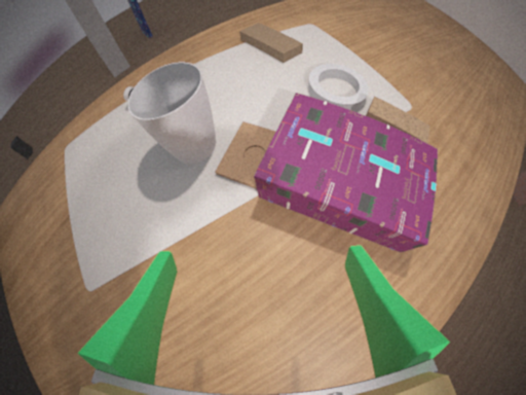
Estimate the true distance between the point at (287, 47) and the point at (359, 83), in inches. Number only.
6
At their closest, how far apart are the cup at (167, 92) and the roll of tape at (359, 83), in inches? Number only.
7
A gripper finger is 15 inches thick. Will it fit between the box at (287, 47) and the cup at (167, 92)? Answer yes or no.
No.
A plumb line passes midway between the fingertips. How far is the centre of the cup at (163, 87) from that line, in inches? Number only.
9
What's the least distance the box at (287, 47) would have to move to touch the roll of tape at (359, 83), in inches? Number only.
3
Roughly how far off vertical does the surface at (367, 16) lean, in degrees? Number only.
90
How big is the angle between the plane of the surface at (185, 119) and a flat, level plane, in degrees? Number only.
88
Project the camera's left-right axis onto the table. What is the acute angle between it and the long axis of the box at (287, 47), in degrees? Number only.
48
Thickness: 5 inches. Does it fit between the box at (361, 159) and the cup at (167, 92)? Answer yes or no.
No.
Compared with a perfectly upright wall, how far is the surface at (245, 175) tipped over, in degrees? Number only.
89
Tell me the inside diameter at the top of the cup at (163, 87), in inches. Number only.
4
